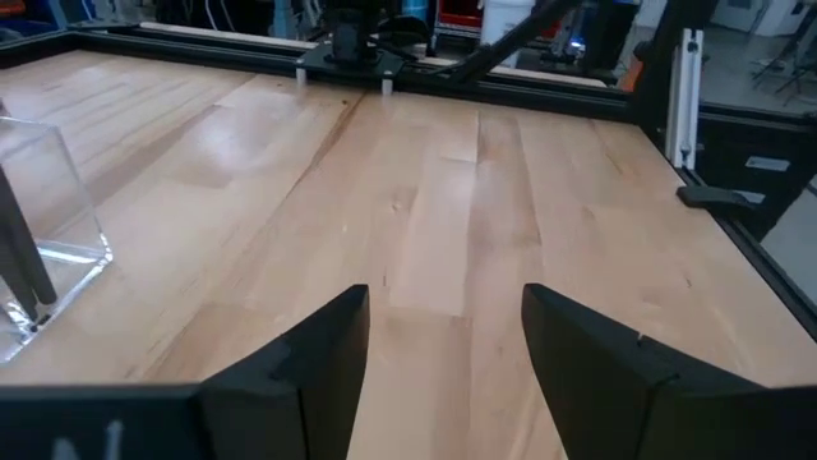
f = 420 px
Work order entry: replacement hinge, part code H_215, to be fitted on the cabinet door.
how far is the hand from the point at (x=52, y=203) at the finger tips

29.6 cm

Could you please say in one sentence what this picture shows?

A camera mounted by a gripper looks out over a mostly empty wooden tabletop, with a workshop-like area in the background.

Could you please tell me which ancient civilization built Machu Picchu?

The Inca

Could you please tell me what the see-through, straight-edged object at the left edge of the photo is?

A clear plastic box or container

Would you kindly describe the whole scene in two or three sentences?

Two dark gripper fingers reach in from the bottom of the view over a light wooden surface bordered by black rails. A transparent container with something dark in it sits at the left, and the middle of the table is bare. Behind the table is a cluttered room with assorted equipment and a white bucket.

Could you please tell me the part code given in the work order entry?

H_215

